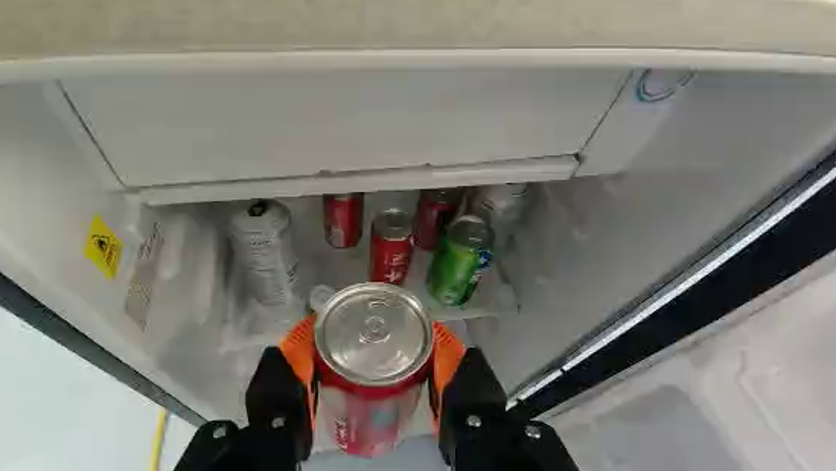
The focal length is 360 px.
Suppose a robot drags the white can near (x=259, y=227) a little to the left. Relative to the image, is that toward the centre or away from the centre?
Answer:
away from the centre
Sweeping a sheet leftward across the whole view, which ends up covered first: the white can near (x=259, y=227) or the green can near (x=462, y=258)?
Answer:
the green can
